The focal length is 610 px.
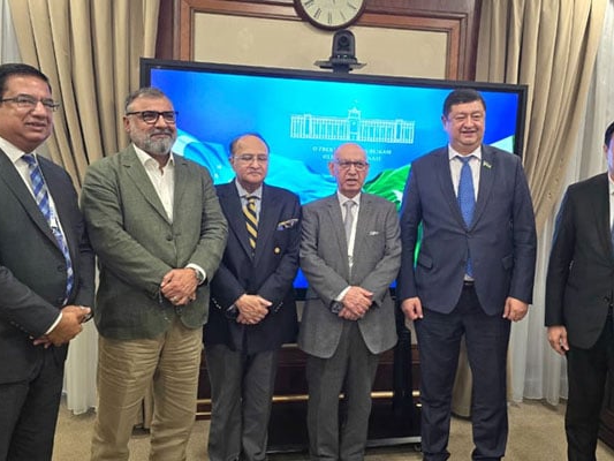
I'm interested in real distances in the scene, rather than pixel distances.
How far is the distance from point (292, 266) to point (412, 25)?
5.56 ft

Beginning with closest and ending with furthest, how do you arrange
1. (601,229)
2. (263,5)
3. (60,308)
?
(60,308), (601,229), (263,5)

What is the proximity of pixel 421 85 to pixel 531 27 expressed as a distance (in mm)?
801

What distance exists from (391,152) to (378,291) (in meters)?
0.96

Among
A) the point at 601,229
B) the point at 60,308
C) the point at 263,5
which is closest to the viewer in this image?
the point at 60,308

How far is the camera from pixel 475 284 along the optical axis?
8.25 feet

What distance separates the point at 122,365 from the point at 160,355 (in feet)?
0.51

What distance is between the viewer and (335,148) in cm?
317

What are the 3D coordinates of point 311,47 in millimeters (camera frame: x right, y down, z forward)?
(26, -1018, 3397)

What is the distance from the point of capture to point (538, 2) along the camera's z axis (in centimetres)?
337

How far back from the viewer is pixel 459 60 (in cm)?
350

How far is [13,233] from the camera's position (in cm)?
181

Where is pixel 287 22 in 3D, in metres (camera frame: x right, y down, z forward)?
(-0.11, -1.15, 3.36)

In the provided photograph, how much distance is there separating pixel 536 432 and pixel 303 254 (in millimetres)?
1771

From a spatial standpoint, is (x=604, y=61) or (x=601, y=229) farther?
(x=604, y=61)

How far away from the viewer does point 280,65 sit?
3378mm

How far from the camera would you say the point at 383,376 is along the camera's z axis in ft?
11.9

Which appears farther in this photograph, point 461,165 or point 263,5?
point 263,5

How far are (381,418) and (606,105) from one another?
7.56ft

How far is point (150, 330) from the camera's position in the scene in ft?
7.34

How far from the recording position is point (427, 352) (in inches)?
104

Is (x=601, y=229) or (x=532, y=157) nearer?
(x=601, y=229)

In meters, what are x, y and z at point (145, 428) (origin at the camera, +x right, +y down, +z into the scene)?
(-0.85, 1.04, 3.23)
